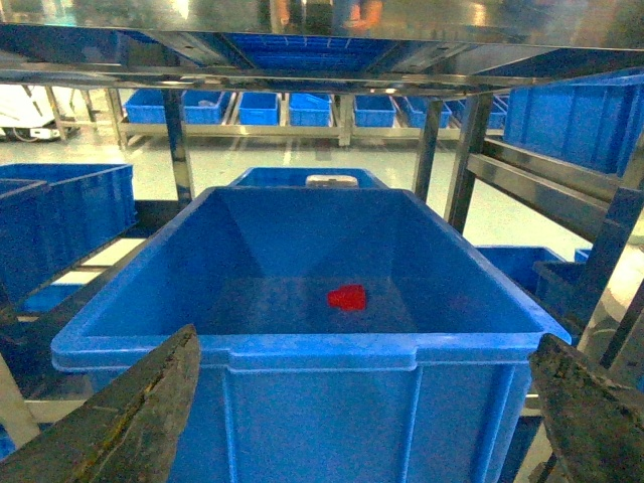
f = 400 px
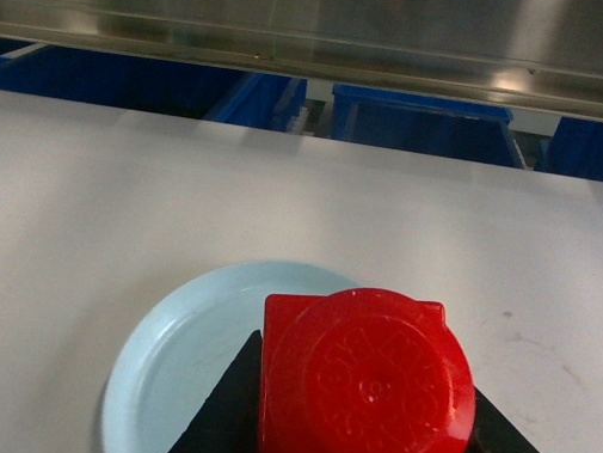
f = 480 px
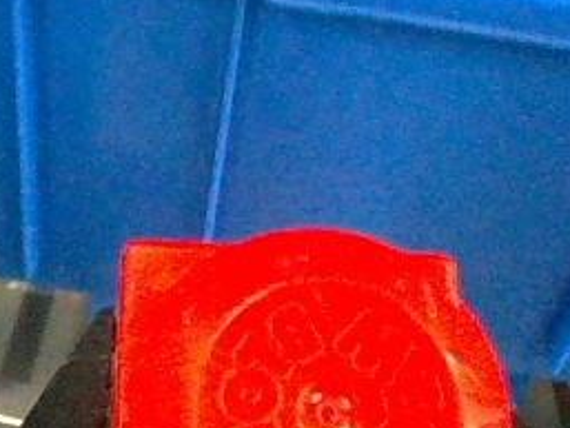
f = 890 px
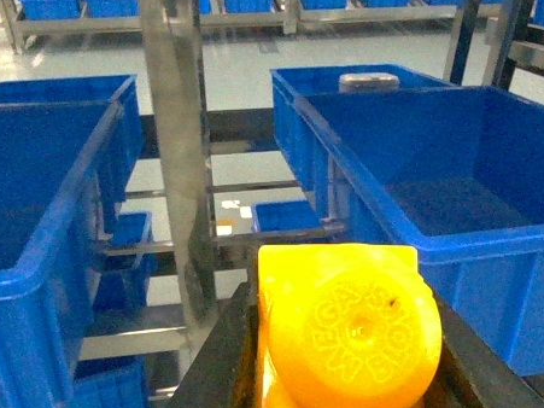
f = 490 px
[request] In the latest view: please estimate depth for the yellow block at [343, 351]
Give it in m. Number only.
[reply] 0.069
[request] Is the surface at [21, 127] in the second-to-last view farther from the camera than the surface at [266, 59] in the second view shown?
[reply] no
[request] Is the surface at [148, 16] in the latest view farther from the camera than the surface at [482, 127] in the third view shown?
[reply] yes
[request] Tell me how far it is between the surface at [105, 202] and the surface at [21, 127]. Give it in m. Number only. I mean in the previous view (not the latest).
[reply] 0.044
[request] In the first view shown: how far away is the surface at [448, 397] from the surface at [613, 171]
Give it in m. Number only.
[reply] 0.681
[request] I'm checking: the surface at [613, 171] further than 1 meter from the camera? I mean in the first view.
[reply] no
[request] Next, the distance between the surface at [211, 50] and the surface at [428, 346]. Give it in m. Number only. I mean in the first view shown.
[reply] 0.378
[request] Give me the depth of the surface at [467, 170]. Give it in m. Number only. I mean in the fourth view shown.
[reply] 0.881
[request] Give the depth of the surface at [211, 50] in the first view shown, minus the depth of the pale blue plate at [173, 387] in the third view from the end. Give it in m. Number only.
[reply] 0.156
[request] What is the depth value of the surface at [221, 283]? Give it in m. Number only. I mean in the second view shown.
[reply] 0.316
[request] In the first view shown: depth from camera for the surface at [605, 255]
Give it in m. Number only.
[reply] 0.425
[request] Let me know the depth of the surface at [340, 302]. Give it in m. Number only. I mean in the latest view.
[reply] 0.071
